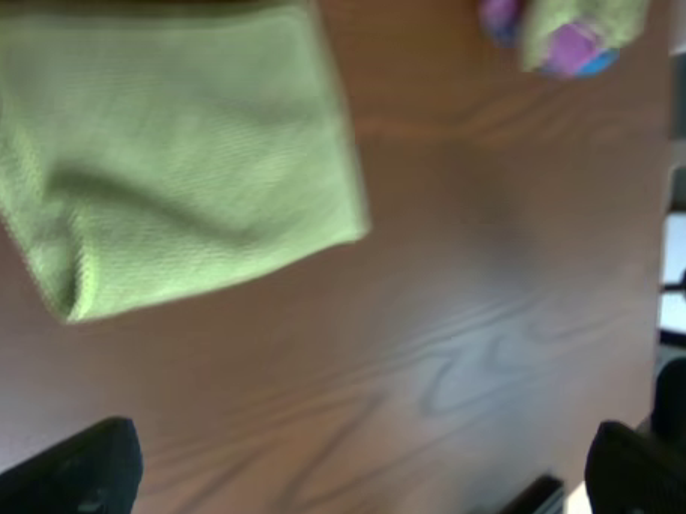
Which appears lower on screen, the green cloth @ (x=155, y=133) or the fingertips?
The fingertips.
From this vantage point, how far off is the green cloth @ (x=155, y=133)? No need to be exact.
Roughly 20 centimeters.
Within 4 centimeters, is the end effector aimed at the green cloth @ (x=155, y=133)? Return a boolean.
False
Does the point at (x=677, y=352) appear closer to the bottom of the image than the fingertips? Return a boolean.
False.
